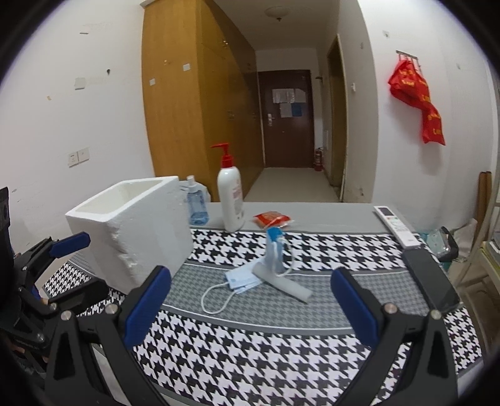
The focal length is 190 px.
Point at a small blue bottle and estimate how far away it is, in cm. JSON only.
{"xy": [198, 215], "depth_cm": 48.2}
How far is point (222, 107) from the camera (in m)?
1.65
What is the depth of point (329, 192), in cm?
251.2
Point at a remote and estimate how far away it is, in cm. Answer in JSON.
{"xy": [396, 226], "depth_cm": 35.3}
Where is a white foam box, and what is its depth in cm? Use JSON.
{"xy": [136, 223], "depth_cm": 23.1}
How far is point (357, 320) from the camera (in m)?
0.07
